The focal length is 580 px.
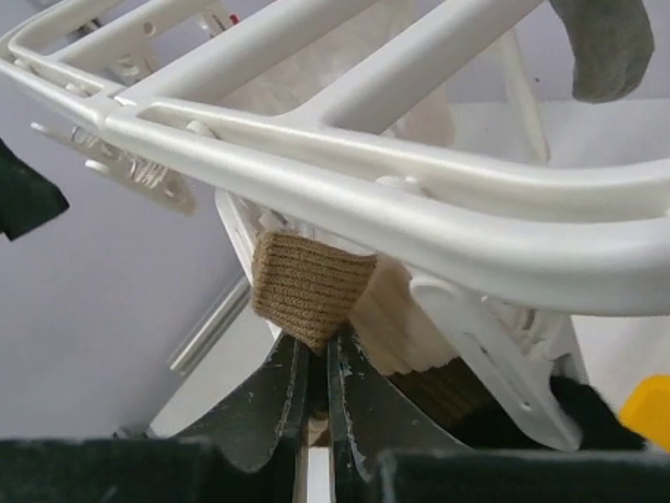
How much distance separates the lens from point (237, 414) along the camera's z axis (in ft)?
0.281

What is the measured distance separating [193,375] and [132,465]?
888 millimetres

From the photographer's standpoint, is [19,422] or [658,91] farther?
[19,422]

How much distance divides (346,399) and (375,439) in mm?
17

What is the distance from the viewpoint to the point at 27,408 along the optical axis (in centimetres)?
82.8

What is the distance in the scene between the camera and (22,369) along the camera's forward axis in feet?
2.666

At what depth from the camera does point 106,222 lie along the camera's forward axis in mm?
834

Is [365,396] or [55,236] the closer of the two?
[365,396]

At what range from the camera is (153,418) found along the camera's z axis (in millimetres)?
925

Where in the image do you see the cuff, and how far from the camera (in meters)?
(310, 283), 0.129 meters

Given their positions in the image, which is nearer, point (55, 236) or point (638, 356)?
point (638, 356)

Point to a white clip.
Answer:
(498,355)

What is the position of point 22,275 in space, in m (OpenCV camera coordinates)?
(-0.426, 0.033, 0.788)

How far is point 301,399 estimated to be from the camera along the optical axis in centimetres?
9.5

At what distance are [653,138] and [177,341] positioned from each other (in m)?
0.730

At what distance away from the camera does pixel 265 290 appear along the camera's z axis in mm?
133

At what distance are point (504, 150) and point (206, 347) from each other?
533 millimetres

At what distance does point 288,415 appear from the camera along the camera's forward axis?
0.086 meters

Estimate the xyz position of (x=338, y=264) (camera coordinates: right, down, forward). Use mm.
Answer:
(1, 3, 128)
